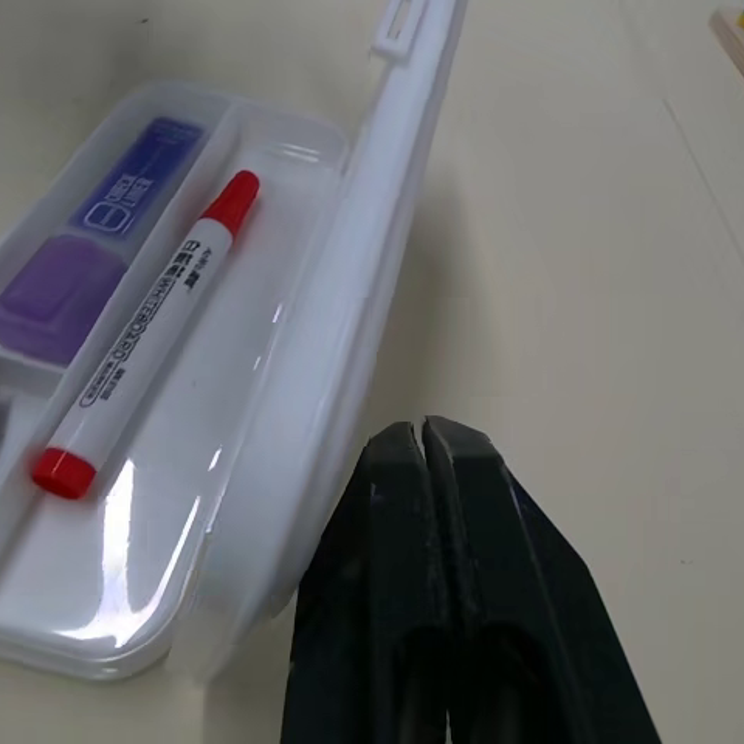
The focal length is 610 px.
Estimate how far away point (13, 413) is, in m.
0.165
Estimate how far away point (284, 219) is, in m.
0.223
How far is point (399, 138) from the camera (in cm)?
9.3
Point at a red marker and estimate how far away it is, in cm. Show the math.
Pixel: (152, 332)
Endpoints: (130, 319), (172, 346)
Size in pixels = √((172 - 130)² + (346 - 319)²) = 50 px
True size ≈ 1.4 cm
Depth = focal length · true size / size in pixels = 610 · 1.4 / 50 = 17.1 cm
